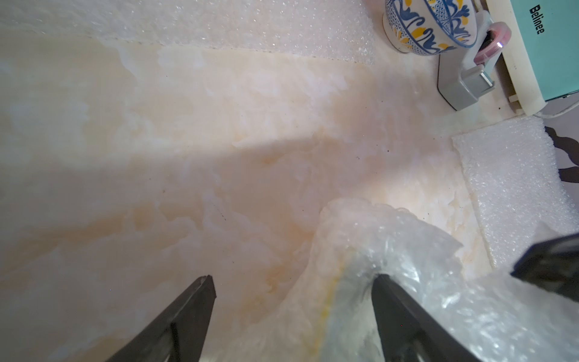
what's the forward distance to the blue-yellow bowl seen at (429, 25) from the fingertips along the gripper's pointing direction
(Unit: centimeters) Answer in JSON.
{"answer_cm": 16.3}

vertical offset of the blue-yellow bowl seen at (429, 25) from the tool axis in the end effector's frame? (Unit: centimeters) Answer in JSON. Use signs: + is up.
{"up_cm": 12.0}

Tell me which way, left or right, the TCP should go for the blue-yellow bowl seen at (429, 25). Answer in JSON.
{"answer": "right"}

